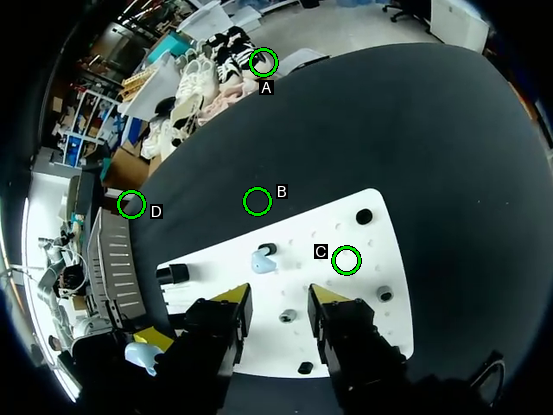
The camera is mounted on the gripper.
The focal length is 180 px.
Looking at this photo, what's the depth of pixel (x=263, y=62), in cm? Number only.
46.0
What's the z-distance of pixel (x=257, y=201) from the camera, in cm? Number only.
17.3
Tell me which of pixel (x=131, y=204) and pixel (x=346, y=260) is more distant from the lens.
pixel (x=131, y=204)
